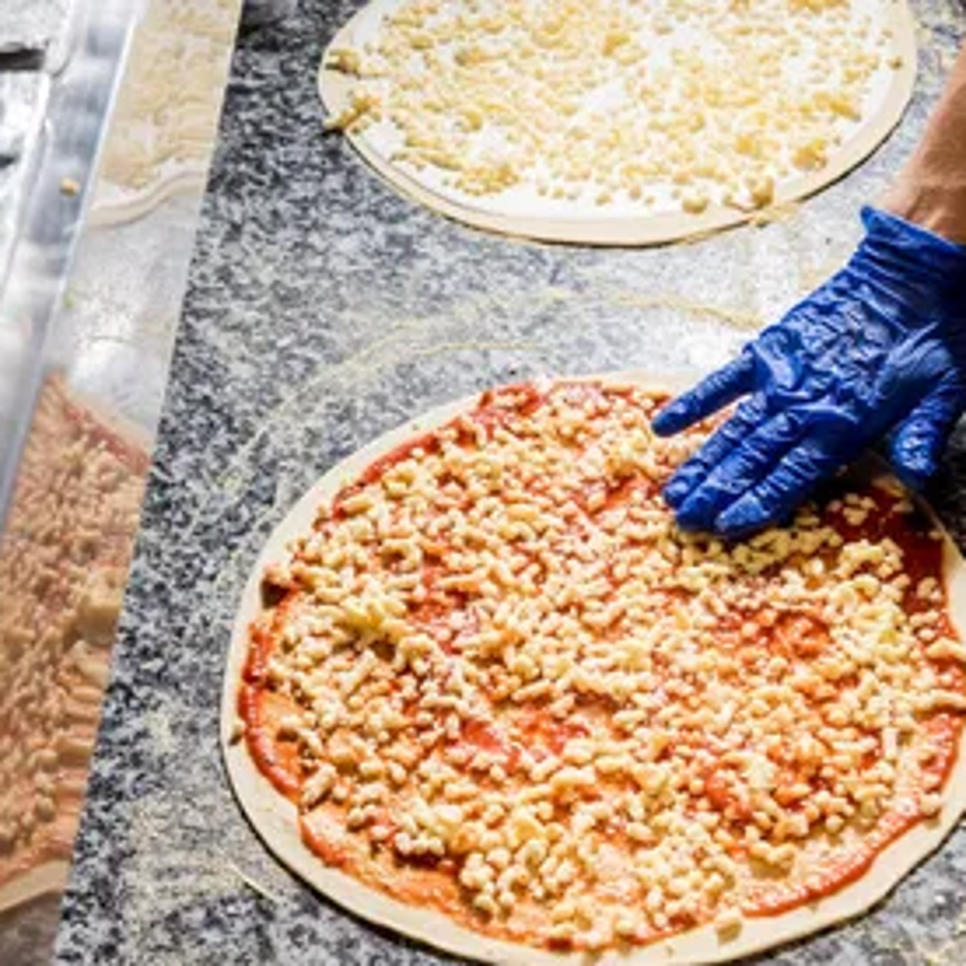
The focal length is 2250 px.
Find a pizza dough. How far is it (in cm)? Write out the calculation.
Location: (631, 950)
Opposite edges: (225, 740), (960, 817)
Span in pixels = √((960 − 225)² + (817 − 740)²) = 739 px
Real span ≈ 31.3 cm
Distance = focal length × real span / span in pixels = 2250 × 31.3 / 739 = 95.3 cm
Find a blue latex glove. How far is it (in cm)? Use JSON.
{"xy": [838, 383], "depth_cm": 108.3}
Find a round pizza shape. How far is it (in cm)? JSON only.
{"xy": [603, 694], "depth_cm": 100.1}
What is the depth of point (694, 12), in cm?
133.1
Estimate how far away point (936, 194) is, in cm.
111.9
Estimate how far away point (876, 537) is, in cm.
107.5
